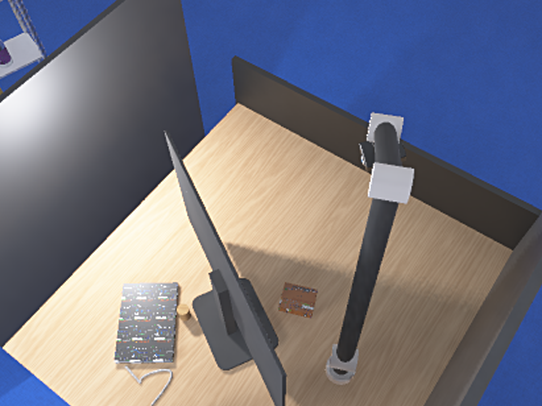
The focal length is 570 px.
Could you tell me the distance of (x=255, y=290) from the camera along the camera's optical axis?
152.1cm

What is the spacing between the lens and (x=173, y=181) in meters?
1.719

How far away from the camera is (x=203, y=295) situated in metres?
1.504

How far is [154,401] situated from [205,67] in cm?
188.5

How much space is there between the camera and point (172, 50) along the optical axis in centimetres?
179.1

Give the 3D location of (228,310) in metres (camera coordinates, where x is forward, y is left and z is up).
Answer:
(1.315, 0.099, -0.253)

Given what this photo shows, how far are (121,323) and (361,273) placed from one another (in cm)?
72.1

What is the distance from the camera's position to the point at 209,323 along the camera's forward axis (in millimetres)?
1462

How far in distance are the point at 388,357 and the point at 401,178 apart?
704mm

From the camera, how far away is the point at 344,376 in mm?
1358

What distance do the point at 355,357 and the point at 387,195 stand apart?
548mm

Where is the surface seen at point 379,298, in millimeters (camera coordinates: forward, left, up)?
(1504, -288, -256)

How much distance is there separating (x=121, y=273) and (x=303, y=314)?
51.6cm

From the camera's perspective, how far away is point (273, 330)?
1450 mm

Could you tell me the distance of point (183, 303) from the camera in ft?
4.771

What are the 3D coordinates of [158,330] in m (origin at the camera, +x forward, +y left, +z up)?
(1.449, 0.291, -0.331)

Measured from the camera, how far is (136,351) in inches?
55.89
